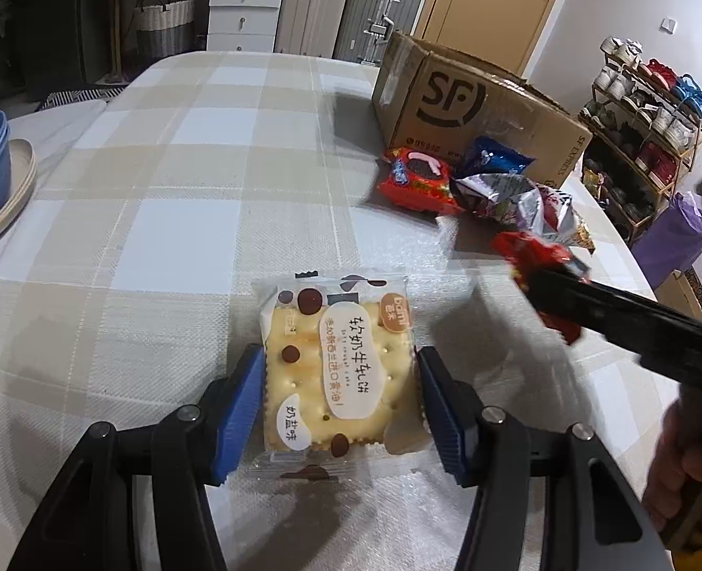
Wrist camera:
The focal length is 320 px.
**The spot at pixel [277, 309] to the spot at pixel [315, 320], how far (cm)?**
1.7

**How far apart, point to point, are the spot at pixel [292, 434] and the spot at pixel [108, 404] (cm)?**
10.8

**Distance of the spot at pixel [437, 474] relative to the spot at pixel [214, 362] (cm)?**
13.6

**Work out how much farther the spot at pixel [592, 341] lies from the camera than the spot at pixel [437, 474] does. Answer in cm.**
9.1

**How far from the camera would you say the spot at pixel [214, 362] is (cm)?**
15.9

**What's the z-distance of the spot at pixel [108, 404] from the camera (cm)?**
12.6

